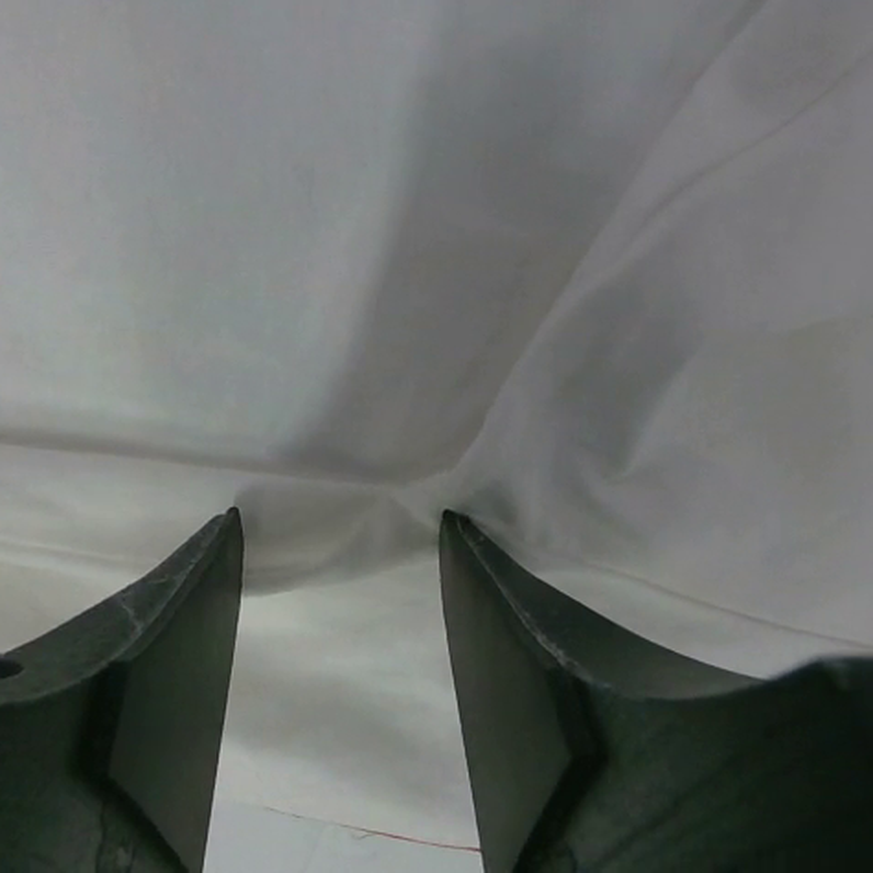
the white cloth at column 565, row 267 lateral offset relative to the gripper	1.6 inches to the right
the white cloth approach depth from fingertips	0.8 inches
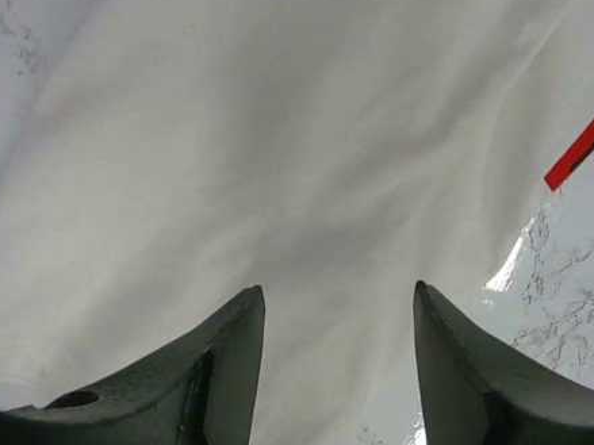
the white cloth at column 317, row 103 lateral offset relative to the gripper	0.3 inches to the left
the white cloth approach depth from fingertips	3.9 inches
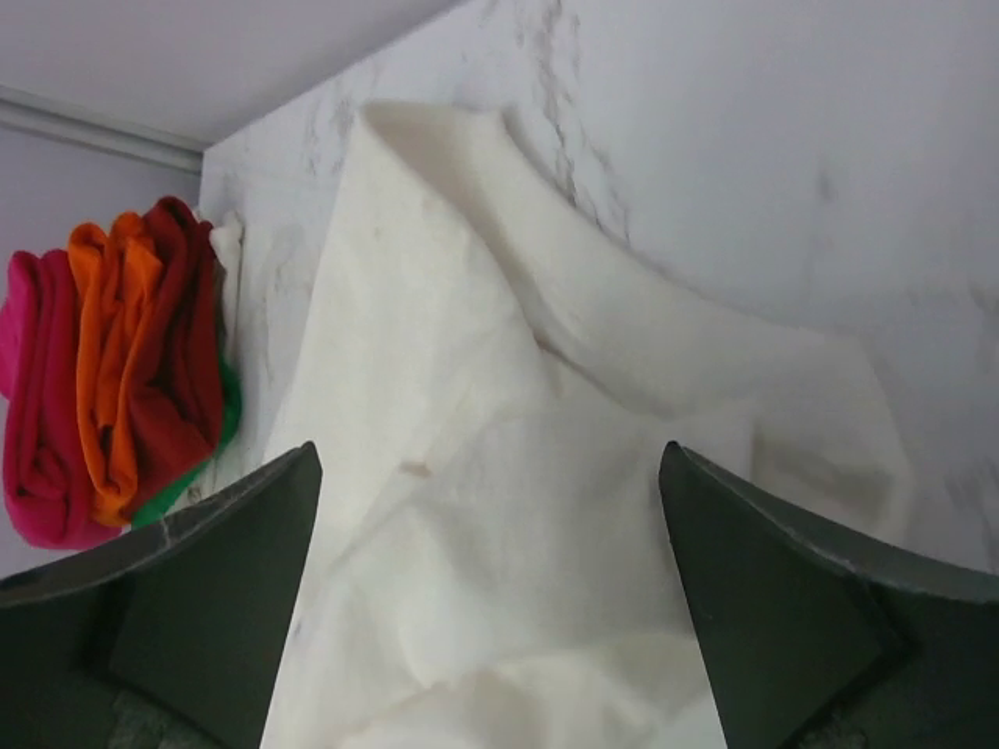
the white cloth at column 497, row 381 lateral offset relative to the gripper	0.1 inches to the right
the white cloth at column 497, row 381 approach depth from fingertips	1.9 inches
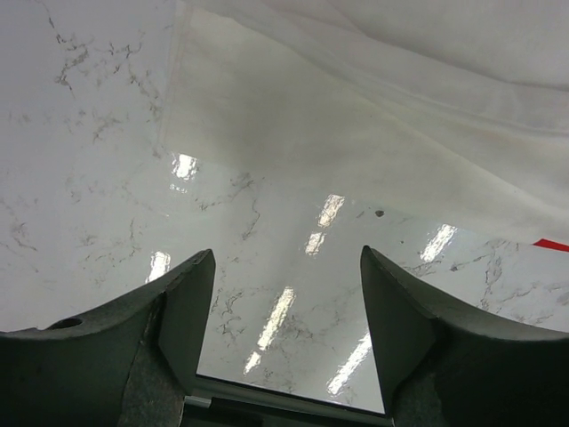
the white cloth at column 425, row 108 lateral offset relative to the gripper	2.9 inches to the right
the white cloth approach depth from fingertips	3.1 inches
